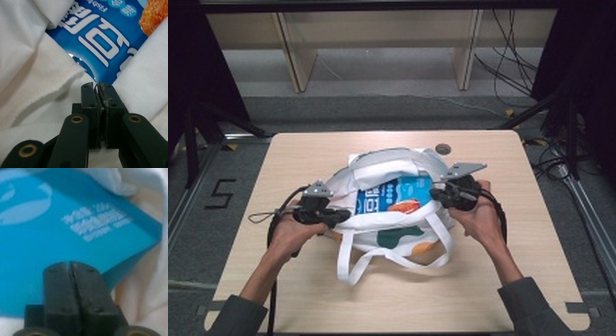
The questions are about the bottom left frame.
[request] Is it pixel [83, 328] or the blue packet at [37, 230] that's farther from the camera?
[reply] The blue packet at [37, 230]
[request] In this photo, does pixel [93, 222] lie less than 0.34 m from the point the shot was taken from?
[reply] Yes
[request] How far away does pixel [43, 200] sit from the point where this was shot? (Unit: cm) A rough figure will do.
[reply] 15 cm
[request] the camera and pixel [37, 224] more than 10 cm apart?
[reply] Yes
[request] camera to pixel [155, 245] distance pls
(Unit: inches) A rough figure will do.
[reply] 5 in
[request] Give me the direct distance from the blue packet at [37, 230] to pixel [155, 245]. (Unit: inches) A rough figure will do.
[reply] 2 in
